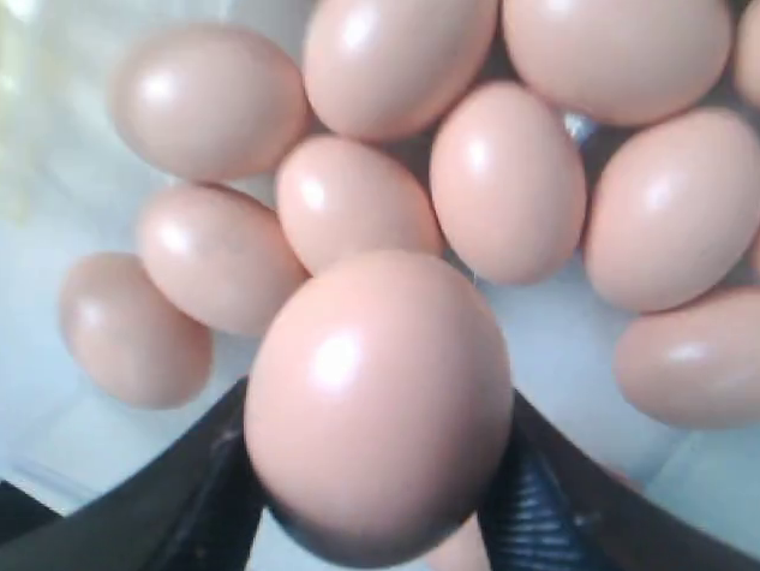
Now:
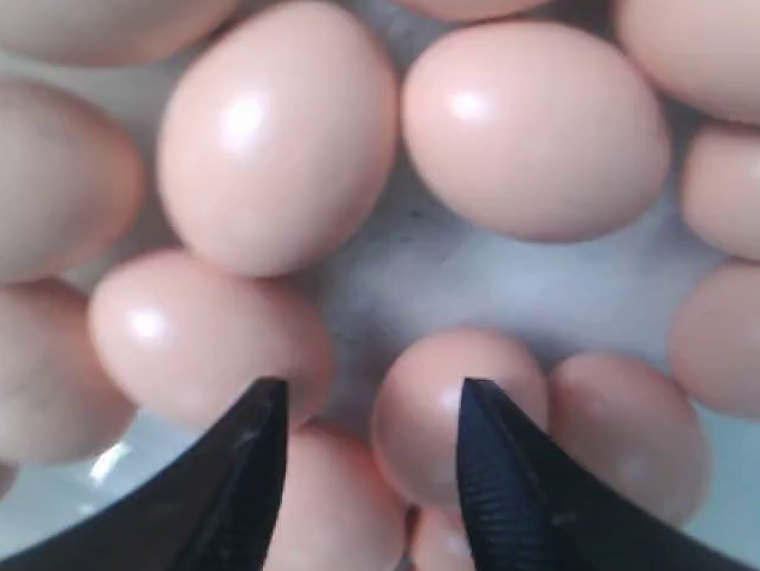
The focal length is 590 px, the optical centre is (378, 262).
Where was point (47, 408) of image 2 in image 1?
[244, 253]
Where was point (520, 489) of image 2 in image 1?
on the gripper
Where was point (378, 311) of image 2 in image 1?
hidden
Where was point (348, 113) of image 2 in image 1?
out of view
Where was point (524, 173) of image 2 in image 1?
out of view
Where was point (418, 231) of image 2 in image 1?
hidden
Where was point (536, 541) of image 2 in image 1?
on the gripper
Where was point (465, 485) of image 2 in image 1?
on the gripper
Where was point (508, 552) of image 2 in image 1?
on the gripper
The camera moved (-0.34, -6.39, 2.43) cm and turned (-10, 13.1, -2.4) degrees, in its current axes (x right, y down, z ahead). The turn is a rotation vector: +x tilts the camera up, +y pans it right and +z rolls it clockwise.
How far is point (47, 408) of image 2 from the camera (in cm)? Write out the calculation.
Same point in image 1: (244, 253)
Lens distortion: small
With the camera's turn undone = (244, 253) rotated by (10, -13.1, 2.4) degrees = (90, 134)
Parallax in y = 134 - 408 = -274 px
Pixels from centre = 134 - 262 = -128 px
Depth = (focal length * move down - pixels from centre * move ahead) / parallax = (590 * (-6.39) - (-128) * 2.43) / (-274) = (-3770.1 - (-311.04)) / (-274) = -3459.06 / (-274) = 12.6 cm
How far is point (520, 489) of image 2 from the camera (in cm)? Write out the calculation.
Same point in image 1: it moves with the camera, so can't triangulate
Depth ≈ 8.1 cm
